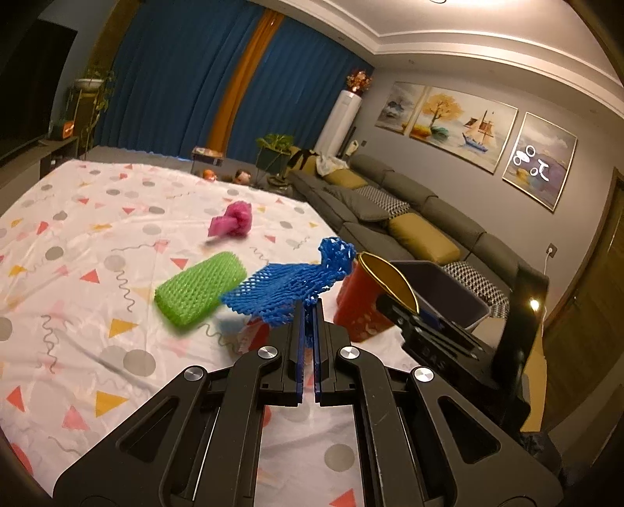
Depth comparison of the point at x=124, y=372 and the point at x=439, y=73: the farther is the point at x=439, y=73.
The direct distance between the point at x=357, y=269 and the point at x=241, y=71 works out to 324 centimeters.
The camera is separated from the point at x=357, y=269 by 25 centimeters.
The camera's distance to the point at x=241, y=71 is greater than its distance to the point at x=171, y=213 by 197 centimeters.
